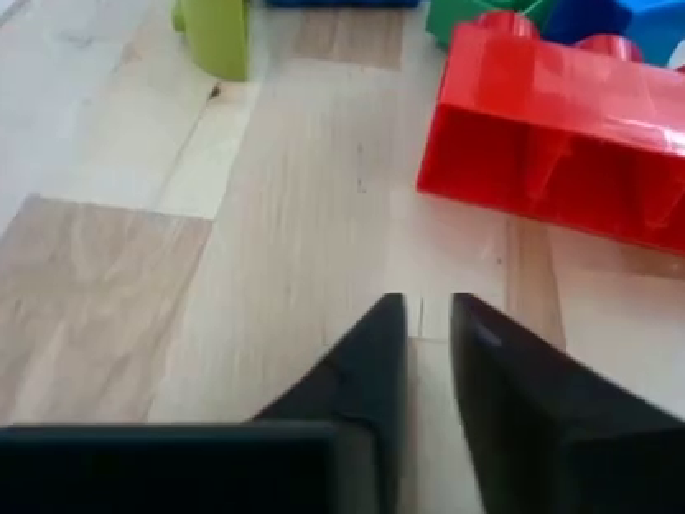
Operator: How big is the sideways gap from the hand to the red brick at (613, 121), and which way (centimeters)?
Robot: 4.5 to the right
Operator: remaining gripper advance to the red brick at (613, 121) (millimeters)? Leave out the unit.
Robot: 33
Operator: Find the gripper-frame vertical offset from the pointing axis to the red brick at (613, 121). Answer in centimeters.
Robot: 3.5 up
